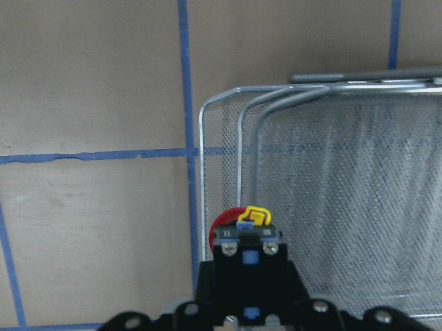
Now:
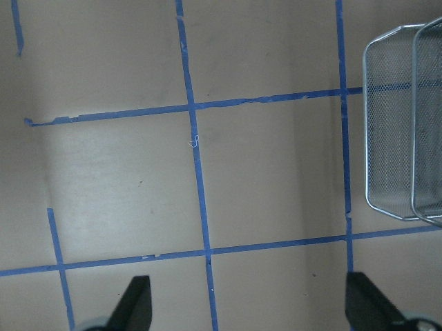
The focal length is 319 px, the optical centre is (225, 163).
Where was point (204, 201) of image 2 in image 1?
[14, 272]
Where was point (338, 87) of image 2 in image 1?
[183, 146]
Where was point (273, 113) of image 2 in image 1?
[98, 173]
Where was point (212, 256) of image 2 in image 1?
out of view
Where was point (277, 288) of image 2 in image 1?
out of view
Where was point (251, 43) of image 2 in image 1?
[64, 82]
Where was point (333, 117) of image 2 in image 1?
[177, 183]
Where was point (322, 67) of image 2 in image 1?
[162, 119]
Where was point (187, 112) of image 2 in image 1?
out of view
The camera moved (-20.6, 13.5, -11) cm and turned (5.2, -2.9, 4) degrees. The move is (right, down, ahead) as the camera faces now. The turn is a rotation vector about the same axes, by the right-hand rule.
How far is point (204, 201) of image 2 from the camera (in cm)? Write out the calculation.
Same point in image 1: (14, 272)
Lens distortion: small
With the camera's turn undone = (14, 272) rotated by (-5.2, 2.9, -4) degrees = (38, 316)
Parallax in x = 38 - 204 = -166 px
Pixels from centre = 38 - 225 = -187 px
Depth = (focal length * move right - pixels from centre * move ahead) / parallax = (319 * (-20.6) - (-187) * (-11)) / (-166) = (-6571.4 - 2057) / (-166) = -8628.4 / (-166) = 52.0 cm
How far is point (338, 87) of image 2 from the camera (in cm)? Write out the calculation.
Same point in image 1: (183, 146)
Lens distortion: small
With the camera's turn undone = (183, 146) rotated by (-5.2, 2.9, -4) degrees = (199, 177)
Parallax in x = 199 - 338 = -139 px
Pixels from centre = 199 - 225 = -26 px
Depth = (focal length * move right - pixels from centre * move ahead) / parallax = (319 * (-20.6) - (-26) * (-11)) / (-139) = (-6571.4 - 286) / (-139) = -6857.4 / (-139) = 49.3 cm
